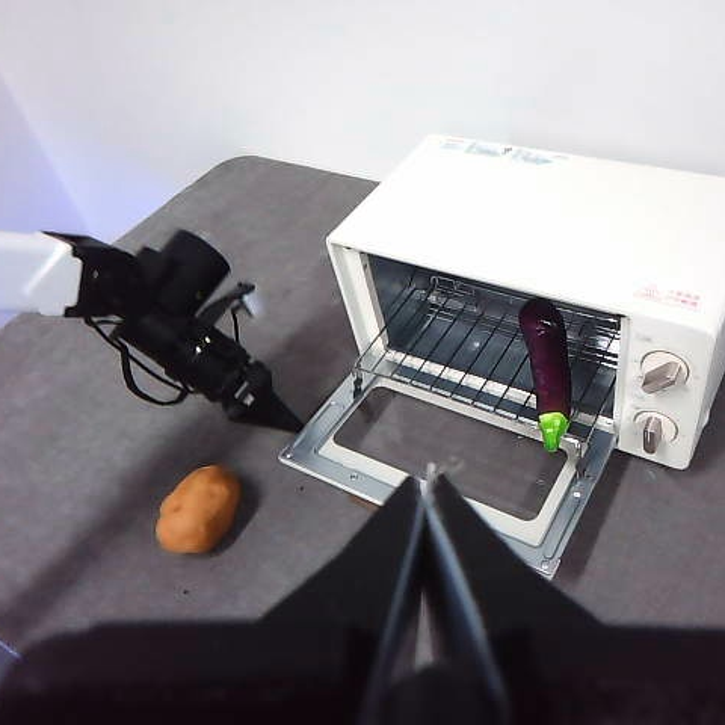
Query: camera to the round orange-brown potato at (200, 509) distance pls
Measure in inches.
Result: 25.0 inches
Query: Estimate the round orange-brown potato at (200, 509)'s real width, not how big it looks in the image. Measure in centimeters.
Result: 6.6 centimeters
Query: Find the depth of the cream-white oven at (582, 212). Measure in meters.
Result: 0.627 meters
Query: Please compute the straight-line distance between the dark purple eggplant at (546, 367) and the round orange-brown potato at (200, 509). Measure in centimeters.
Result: 34.5 centimeters
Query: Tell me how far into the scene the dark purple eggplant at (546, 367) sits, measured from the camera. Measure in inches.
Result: 24.0 inches
